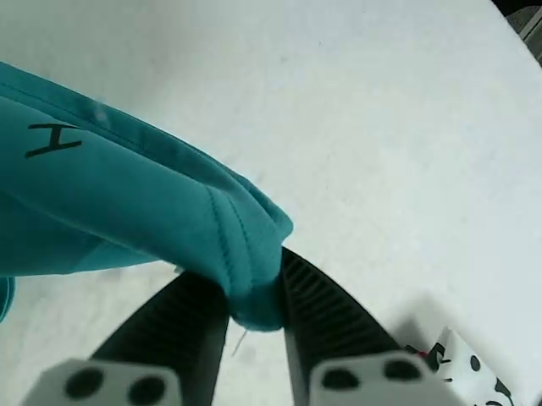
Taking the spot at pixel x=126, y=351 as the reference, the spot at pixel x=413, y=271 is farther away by 0.20 metres.
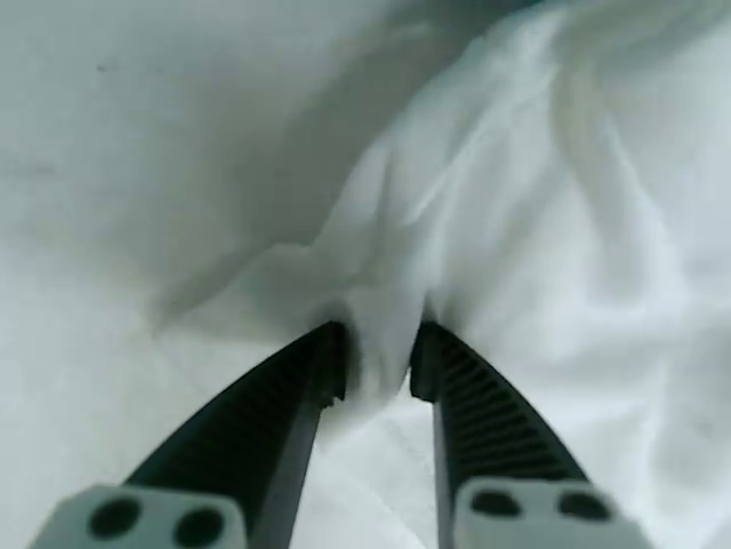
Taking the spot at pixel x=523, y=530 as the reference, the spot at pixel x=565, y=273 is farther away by 0.07 metres.
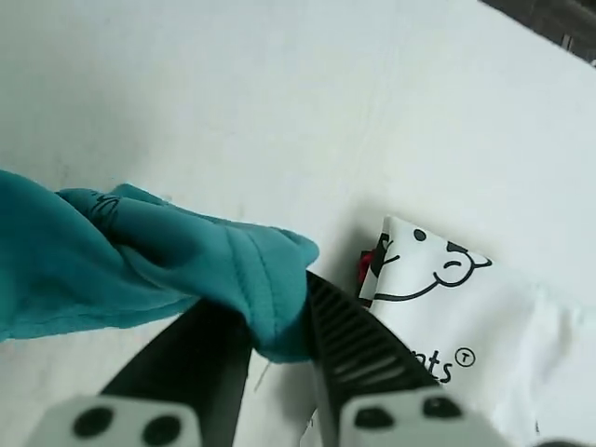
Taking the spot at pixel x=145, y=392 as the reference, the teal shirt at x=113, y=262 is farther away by 0.05 metres.
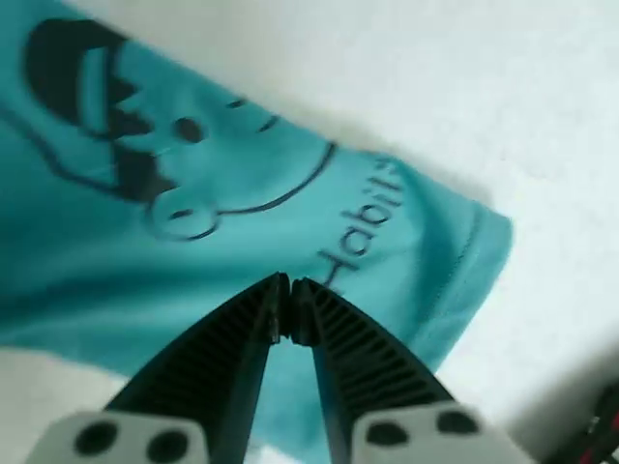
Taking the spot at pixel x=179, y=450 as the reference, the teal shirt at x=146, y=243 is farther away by 0.11 metres.
